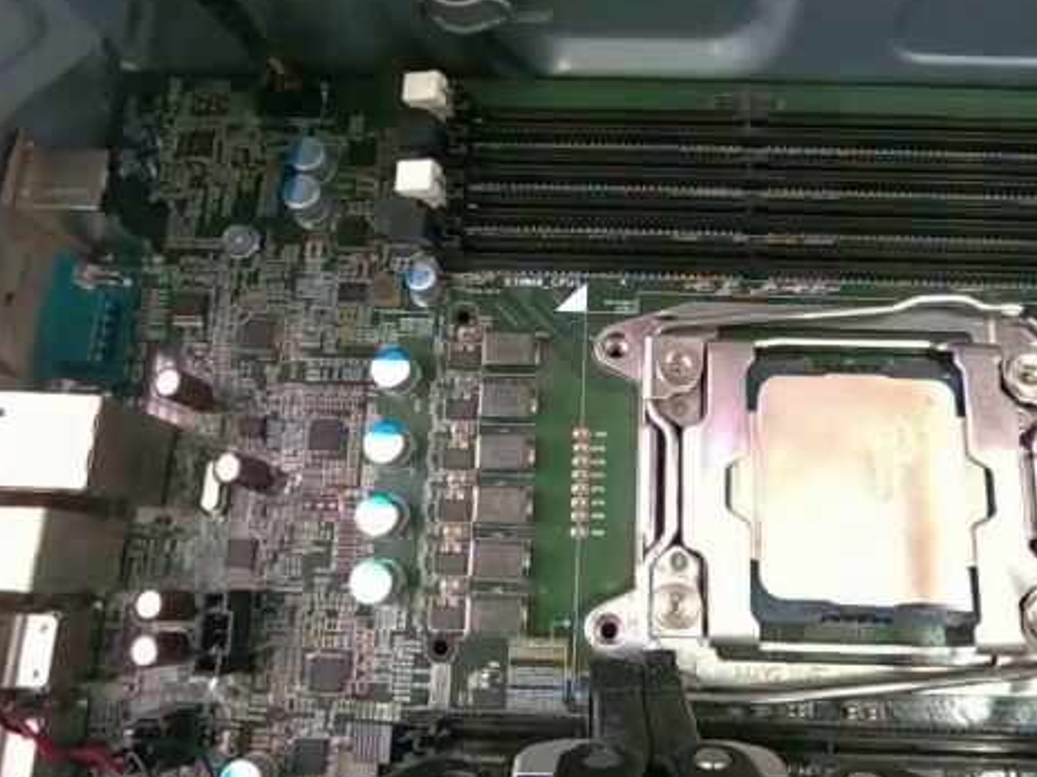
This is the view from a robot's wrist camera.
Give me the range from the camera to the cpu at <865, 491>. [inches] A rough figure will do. The camera is 7in from the cpu at <865, 491>.
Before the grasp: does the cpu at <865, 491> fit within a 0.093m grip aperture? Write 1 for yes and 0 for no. 1
